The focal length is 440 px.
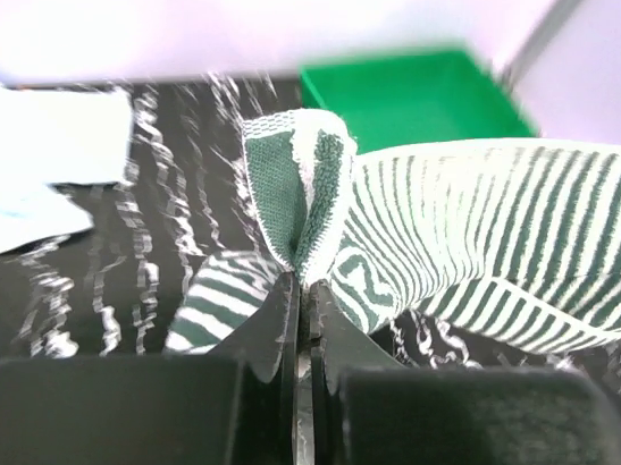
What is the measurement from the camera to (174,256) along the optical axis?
57.2cm

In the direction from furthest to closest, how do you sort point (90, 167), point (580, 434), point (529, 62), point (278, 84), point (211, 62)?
point (529, 62), point (278, 84), point (211, 62), point (90, 167), point (580, 434)

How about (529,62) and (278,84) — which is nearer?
(278,84)

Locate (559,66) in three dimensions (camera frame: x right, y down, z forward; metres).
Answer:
(0.503, -0.336, 0.883)

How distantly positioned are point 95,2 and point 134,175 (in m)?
0.231

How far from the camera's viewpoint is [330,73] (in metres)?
0.752

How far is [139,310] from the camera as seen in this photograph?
1.729ft

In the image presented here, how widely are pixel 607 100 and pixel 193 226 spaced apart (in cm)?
77.7

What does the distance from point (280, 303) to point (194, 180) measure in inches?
22.06

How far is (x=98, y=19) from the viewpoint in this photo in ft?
1.979

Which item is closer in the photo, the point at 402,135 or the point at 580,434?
the point at 580,434

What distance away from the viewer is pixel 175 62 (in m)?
0.706

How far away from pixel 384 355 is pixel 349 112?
29.40 inches

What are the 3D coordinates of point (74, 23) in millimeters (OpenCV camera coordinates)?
(-322, -285, 597)

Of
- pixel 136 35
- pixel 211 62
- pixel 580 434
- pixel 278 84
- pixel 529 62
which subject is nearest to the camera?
pixel 580 434

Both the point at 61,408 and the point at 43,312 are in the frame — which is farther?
the point at 43,312

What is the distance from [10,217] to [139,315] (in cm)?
19.8

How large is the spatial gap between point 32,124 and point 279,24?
1.294ft

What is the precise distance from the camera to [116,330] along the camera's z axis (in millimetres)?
509

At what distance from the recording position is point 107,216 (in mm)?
580

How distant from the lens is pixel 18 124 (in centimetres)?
58.6

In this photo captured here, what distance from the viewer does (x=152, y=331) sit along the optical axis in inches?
20.40

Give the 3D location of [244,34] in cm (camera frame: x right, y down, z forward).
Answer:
(-10.4, -31.4, 69.9)
